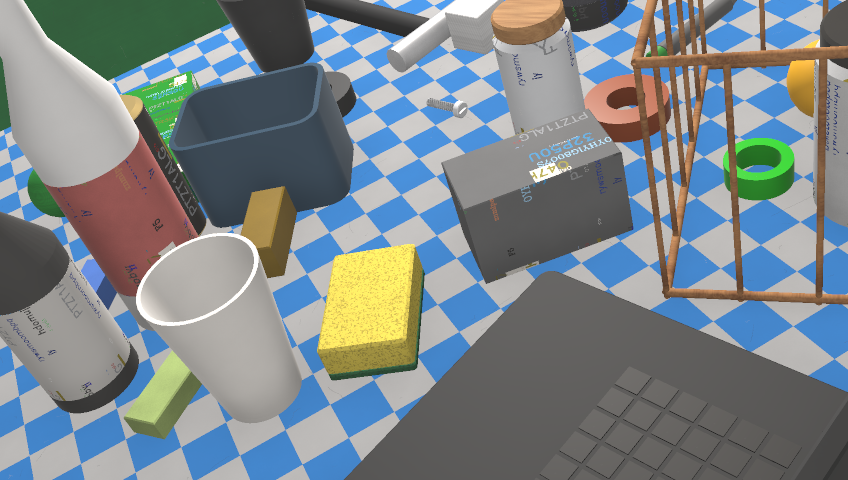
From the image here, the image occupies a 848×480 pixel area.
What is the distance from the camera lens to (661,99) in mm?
588

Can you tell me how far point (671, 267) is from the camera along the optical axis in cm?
64.3

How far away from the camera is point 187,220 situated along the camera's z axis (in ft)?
2.39

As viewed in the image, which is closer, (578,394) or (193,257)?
(578,394)

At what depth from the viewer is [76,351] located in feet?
2.18

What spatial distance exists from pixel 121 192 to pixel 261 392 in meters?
0.17

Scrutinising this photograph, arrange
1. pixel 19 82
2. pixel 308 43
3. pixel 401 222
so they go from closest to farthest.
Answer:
1. pixel 19 82
2. pixel 401 222
3. pixel 308 43

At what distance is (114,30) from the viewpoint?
119.5 cm

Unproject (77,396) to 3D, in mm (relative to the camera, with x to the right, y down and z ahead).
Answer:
(-252, 114, 686)

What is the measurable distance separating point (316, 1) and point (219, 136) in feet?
0.89

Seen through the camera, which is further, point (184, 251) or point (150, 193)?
point (150, 193)

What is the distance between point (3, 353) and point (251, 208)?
0.775 ft

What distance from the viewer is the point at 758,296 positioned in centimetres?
60.6

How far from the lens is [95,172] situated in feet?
2.11

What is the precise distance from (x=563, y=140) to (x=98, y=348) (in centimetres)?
36.5

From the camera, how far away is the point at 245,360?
0.60 metres

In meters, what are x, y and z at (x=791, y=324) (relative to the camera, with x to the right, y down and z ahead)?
(0.230, 0.053, 0.590)
